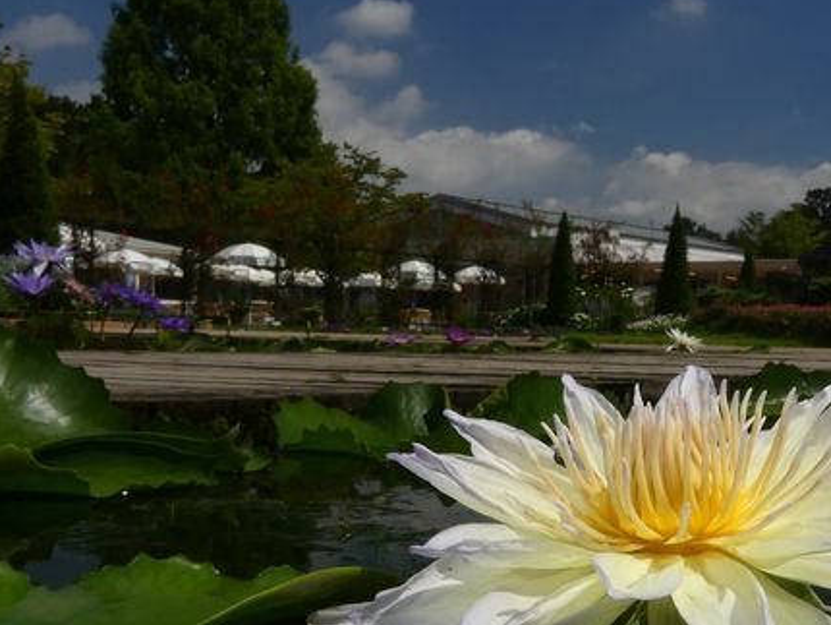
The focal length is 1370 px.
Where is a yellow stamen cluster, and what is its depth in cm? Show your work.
Location: (675, 473)
Edge pixels: (565, 492), (797, 461)
Span in pixels = sqrt((797 - 565)^2 + (492 - 461)^2) = 234 px
Real span ≈ 4.9 cm
Depth = focal length * real span / span in pixels = 1370 * 4.9 / 234 = 28.7 cm
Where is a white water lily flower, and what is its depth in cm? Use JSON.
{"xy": [688, 531], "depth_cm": 28.1}
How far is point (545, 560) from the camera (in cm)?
27.9
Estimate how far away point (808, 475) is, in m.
0.295
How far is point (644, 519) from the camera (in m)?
0.285
